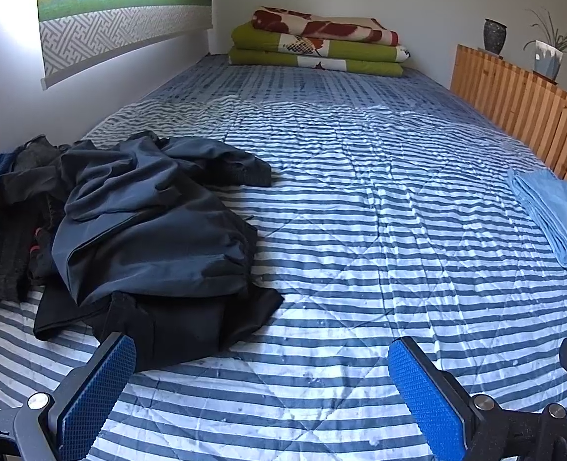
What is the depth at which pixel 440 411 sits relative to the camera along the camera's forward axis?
0.07m

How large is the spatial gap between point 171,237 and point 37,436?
0.27 m

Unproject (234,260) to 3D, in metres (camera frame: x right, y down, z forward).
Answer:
(-0.053, 0.032, 0.329)

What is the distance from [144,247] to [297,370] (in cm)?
19.8

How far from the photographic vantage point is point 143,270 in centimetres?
27.0

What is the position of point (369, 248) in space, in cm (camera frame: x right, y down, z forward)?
(11.9, 2.4, 41.2)

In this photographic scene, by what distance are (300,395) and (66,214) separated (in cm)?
34.5

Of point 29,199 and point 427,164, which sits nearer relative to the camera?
point 29,199

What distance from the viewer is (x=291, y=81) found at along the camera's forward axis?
3.802 ft

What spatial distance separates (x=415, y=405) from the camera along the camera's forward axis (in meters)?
0.08

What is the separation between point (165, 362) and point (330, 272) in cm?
22.3

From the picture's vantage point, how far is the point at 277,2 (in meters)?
1.45

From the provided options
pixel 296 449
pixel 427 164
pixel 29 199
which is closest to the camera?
pixel 296 449

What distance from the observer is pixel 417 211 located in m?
0.48

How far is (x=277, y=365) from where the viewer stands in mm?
285

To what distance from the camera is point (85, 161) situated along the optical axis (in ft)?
1.21

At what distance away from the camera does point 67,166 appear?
1.176ft

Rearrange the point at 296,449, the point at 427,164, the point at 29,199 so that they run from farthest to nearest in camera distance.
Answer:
the point at 427,164, the point at 29,199, the point at 296,449

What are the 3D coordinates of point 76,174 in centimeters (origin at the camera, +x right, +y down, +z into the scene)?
(-29.9, -8.6, 36.8)

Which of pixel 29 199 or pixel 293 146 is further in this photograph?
pixel 293 146

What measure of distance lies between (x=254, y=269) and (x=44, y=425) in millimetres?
333

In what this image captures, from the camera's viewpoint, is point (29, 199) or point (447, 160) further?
point (447, 160)

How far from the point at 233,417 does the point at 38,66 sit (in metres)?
0.81
